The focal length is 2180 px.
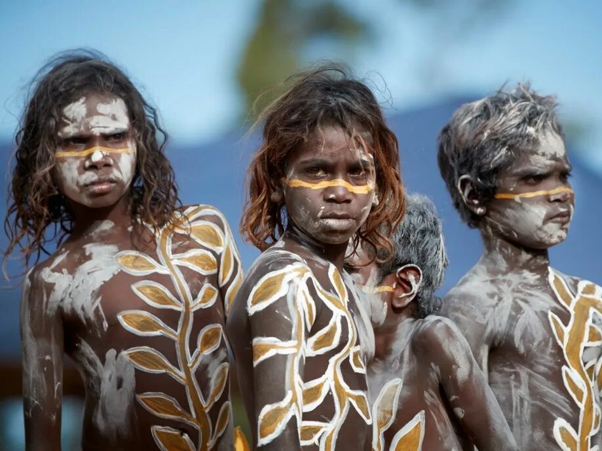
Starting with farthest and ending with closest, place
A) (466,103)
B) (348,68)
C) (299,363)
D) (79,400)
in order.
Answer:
1. (79,400)
2. (466,103)
3. (348,68)
4. (299,363)

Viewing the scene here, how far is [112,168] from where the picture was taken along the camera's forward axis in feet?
19.5

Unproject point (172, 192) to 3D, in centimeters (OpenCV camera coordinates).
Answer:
(-38, -10, 651)

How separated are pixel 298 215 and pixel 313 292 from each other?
0.27 metres

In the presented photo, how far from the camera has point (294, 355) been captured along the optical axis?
4418mm

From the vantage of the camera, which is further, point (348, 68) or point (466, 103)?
point (466, 103)

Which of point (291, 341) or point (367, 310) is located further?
point (367, 310)

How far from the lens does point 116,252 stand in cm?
599

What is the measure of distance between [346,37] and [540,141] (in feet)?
12.1

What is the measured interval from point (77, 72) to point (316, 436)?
1.96m

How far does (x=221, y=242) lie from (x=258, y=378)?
6.01 feet

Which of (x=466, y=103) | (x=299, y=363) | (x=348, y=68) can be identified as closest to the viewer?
(x=299, y=363)

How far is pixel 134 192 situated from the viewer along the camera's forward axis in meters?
6.27

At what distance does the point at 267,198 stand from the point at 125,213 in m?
1.17

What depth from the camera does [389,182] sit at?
205 inches

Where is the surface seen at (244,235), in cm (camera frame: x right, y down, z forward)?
(-14, 3, 541)

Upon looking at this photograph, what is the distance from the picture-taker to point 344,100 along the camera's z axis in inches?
196

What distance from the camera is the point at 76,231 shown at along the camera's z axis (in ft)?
20.1

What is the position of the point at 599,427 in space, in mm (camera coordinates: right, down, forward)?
(867, 585, 6315)

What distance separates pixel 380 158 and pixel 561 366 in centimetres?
138

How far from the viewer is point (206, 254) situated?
611cm

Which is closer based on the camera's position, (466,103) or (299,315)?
(299,315)

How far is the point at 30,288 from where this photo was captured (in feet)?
19.4
